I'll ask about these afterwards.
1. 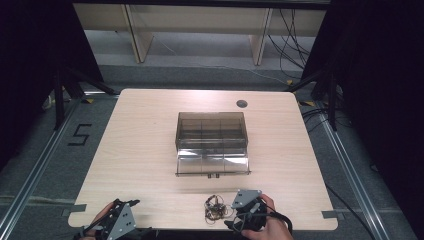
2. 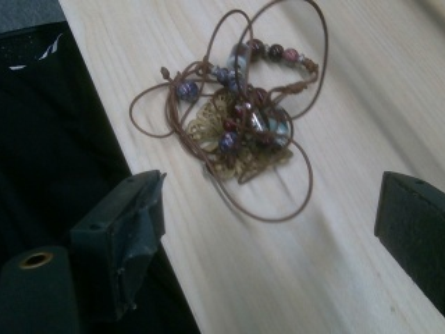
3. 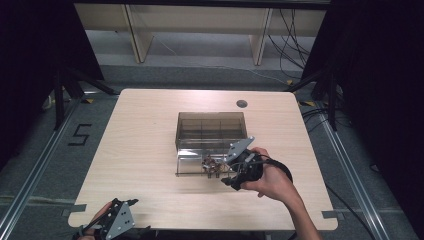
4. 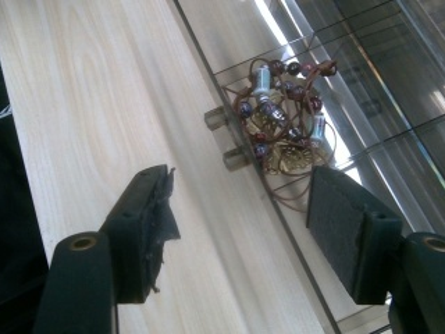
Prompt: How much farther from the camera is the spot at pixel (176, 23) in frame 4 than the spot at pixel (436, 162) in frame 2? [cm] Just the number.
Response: 12.9

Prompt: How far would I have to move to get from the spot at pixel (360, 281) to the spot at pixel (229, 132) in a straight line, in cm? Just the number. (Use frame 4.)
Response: 9.9

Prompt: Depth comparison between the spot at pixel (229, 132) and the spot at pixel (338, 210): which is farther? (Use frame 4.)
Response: spot at pixel (229, 132)

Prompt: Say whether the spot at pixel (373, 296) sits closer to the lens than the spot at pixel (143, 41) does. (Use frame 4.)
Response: yep

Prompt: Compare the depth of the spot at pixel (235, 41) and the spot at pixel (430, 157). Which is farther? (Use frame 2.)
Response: spot at pixel (235, 41)

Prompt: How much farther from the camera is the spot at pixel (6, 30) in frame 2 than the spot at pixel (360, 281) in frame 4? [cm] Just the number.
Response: 80.7

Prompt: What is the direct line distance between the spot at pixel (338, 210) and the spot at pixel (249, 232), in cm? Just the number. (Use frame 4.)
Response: 14.3

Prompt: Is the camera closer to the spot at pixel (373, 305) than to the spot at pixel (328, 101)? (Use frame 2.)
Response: yep

